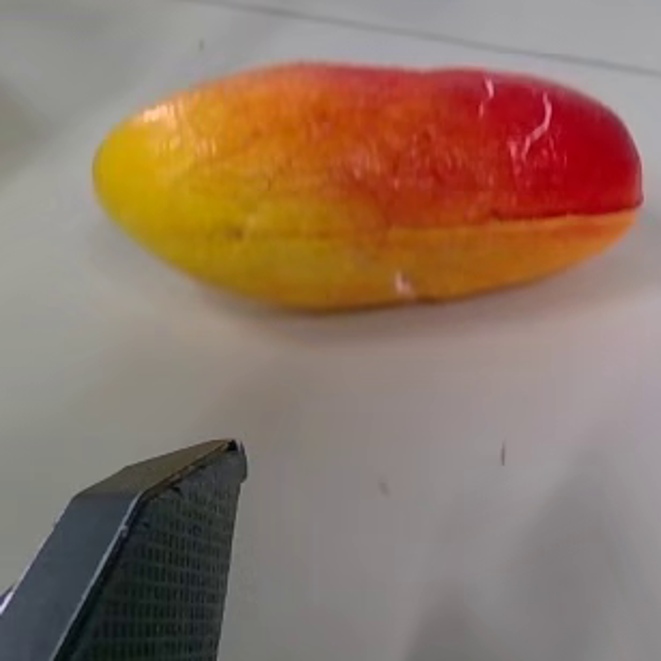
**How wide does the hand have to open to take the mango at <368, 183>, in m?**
approximately 0.049 m

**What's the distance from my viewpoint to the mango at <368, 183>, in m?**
approximately 0.167 m

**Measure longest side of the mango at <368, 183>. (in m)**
approximately 0.117 m

